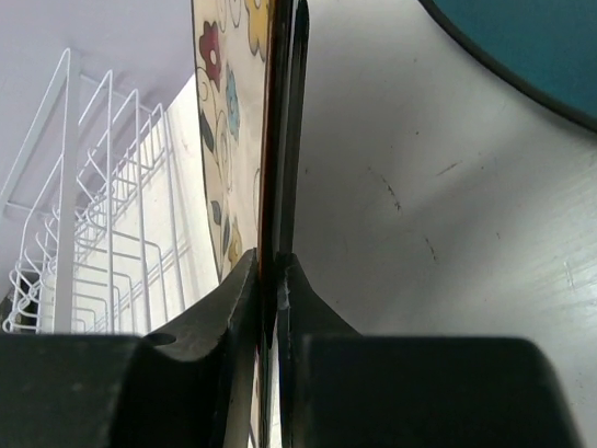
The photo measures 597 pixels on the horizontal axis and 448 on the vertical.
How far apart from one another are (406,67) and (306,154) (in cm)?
8.2

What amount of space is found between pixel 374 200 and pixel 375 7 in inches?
4.69

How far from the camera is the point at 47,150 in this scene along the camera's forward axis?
0.47 m

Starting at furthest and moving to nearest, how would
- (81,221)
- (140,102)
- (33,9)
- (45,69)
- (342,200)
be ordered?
(81,221), (140,102), (45,69), (33,9), (342,200)

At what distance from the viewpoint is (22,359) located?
0.03m

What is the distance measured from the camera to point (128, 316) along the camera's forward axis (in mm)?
429

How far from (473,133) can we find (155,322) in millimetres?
314

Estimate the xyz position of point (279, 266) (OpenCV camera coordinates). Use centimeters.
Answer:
(-0.5, 1.2, 12.3)

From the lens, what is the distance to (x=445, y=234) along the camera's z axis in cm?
20.2

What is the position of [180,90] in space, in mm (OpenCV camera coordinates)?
(-123, -139, 439)

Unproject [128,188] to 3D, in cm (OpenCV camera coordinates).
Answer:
(-19.0, -3.9, 47.5)

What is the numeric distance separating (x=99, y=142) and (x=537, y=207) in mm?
445

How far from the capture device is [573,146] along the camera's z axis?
0.552 feet

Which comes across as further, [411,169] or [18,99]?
[18,99]

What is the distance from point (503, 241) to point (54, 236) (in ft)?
1.96

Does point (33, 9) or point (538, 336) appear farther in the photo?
point (33, 9)

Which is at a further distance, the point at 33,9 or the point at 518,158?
the point at 33,9

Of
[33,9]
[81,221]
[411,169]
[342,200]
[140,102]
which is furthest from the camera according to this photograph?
[81,221]

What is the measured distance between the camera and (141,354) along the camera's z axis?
0.128 ft

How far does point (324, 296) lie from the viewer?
24.9 centimetres

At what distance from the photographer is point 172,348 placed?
0.07 m

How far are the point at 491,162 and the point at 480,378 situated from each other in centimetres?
17.7

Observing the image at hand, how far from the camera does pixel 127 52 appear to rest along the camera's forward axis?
1.278 ft
